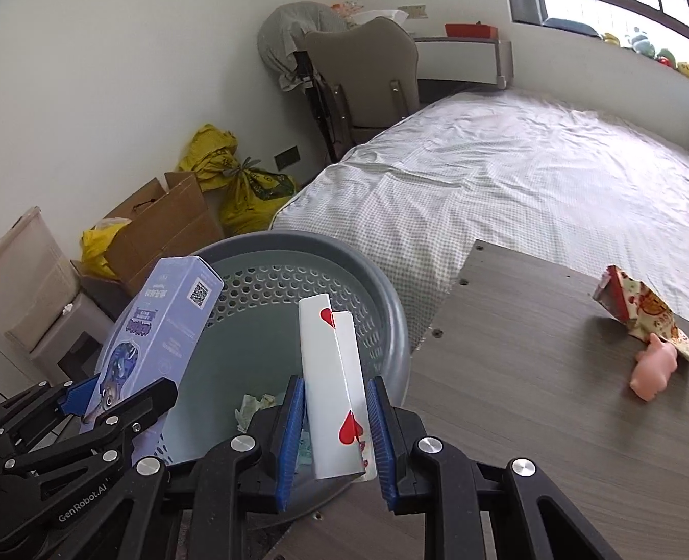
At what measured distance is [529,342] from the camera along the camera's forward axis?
19.1cm

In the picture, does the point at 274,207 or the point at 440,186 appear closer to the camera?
the point at 440,186

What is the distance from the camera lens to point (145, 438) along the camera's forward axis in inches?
5.22

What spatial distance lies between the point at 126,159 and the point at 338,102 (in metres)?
0.886

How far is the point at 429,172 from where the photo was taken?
22.97 inches

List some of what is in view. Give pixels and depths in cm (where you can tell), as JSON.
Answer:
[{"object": "wooden table", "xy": [540, 424], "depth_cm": 14.8}, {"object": "pink toy pig", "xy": [653, 368]}, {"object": "torn snack wrapper", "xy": [643, 307]}]

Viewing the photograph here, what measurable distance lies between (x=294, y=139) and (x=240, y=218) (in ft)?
2.021

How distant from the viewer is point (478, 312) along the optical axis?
0.721 ft

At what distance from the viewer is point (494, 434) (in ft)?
0.501

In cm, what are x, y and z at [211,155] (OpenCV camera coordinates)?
(-51.9, -50.0, 109.2)

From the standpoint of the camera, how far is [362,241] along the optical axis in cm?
46.2

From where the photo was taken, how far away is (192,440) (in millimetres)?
293

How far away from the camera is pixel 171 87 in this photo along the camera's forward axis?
3.090 ft

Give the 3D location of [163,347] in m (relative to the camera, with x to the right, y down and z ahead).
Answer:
(-0.099, 0.035, 0.148)

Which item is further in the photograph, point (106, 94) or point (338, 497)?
point (106, 94)

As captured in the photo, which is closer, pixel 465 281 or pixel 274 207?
pixel 465 281

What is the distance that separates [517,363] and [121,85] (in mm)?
1370

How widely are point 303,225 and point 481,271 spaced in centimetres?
34.6
